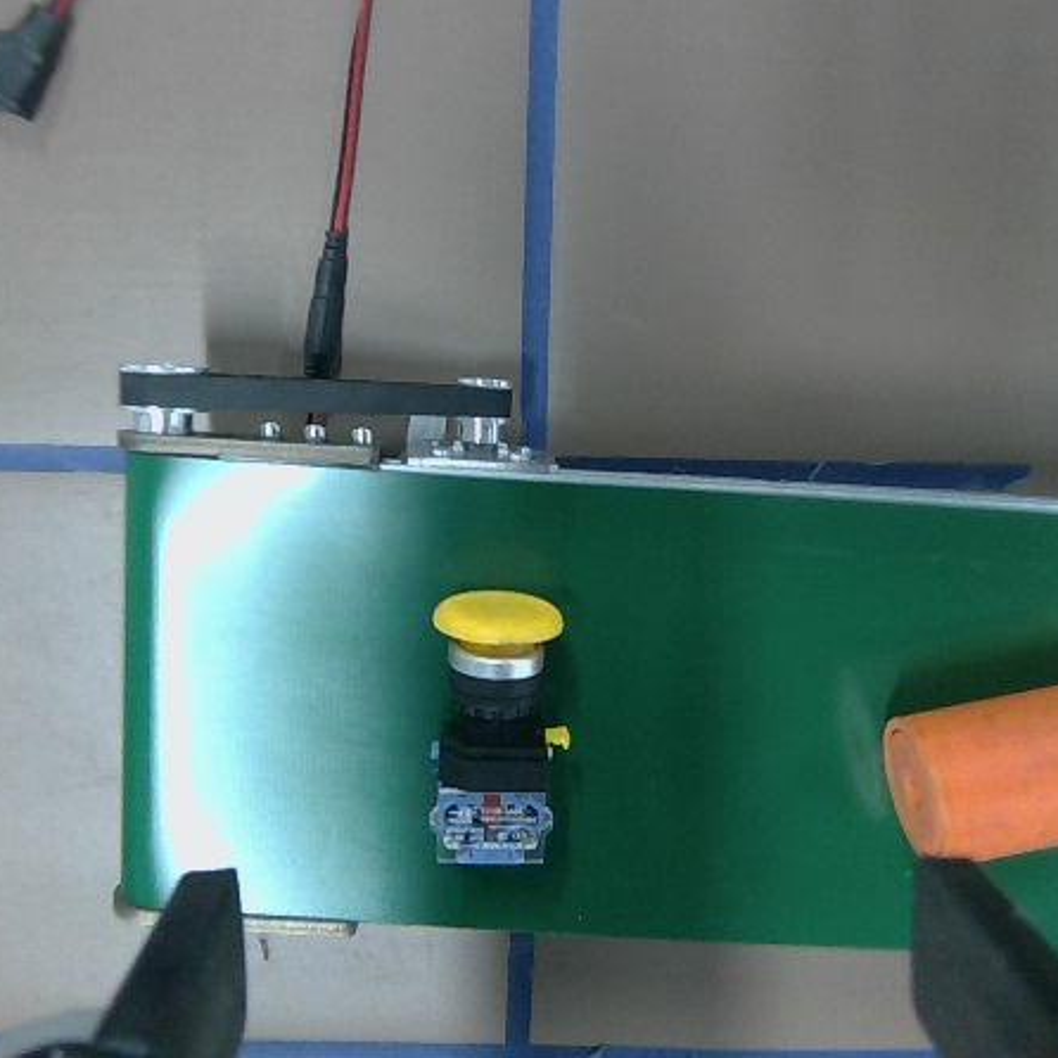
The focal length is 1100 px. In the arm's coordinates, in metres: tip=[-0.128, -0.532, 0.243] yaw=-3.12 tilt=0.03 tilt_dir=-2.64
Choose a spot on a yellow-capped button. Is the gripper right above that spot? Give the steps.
Yellow-capped button: at (473, 617)
Going straight down, the gripper lands at: (514, 623)
Error right in the picture ~ -0.013 m
Error up in the picture ~ 0.001 m
Picture right, in the arm's axes = (cos(yaw), sin(yaw)) = (cos(-3.12), sin(-3.12)) = (-1.000, -0.022)
Picture up, in the arm's axes = (-sin(yaw), cos(yaw)) = (0.022, -1.000)
Move = error right * picture right + error up * picture up = -0.013 * (-1.000, -0.022) + 0.001 * (0.022, -1.000) = (0.013, -0.001) m
Target = tip + move = (-0.128, -0.532) + (0.013, -0.001) = (-0.115, -0.533) m
Distance to move = sqrt(0.013**2 + (-0.001)**2) = 0.013 m
Lined up (within 0.02 m)? 0.013 < 0.02, so yes
